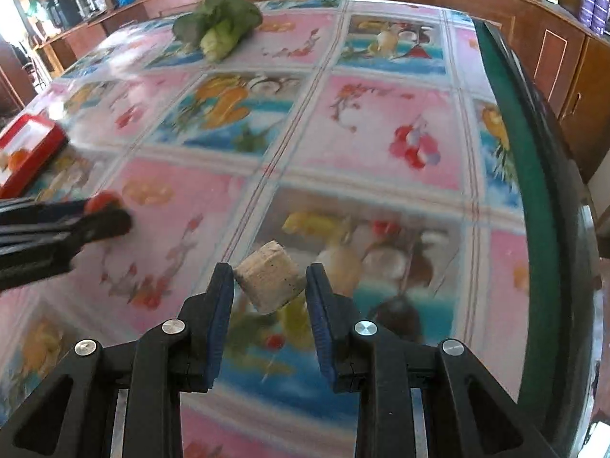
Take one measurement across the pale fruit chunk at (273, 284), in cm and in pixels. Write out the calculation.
Real size ≈ 2.4 cm
Endpoints: (252, 253), (287, 303)
Apparent size = √((287 - 252)² + (303 - 253)²) = 61 px
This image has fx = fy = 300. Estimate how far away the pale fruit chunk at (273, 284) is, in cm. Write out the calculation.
Depth = focal length · real size / apparent size = 300 · 2.4 / 61 = 11.8 cm
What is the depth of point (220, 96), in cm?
28.2
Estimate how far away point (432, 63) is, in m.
0.262
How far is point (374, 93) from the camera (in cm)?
24.2
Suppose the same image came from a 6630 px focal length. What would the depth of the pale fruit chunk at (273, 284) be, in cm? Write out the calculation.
Depth = focal length · real size / apparent size = 6630 · 2.4 / 61 = 260.9 cm
